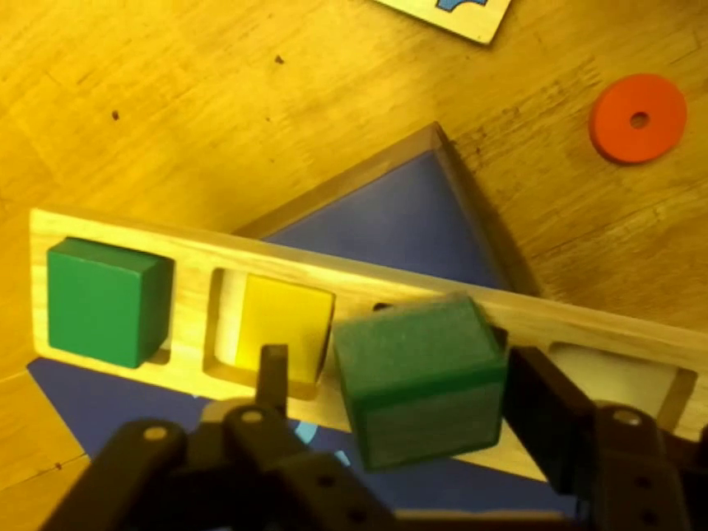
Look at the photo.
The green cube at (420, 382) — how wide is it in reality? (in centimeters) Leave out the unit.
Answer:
4.1
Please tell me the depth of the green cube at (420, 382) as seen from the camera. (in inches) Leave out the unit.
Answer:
5.9
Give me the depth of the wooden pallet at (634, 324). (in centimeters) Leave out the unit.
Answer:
16.9
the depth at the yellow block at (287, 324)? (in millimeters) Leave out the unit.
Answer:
188
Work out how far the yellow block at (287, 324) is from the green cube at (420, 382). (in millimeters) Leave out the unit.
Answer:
52
